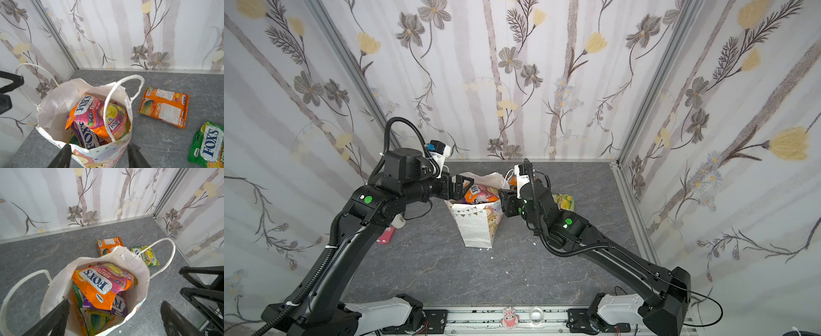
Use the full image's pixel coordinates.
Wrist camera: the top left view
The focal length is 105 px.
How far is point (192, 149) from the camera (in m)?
0.310
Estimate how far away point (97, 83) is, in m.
0.654
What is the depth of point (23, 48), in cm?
57.2
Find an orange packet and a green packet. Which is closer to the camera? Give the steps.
Orange packet: pixel (163, 108), depth ≈ 39.3 cm
Green packet: pixel (219, 150), depth ≈ 27.2 cm
Comparison: 27.2 < 39.3
Closer to the camera: green packet
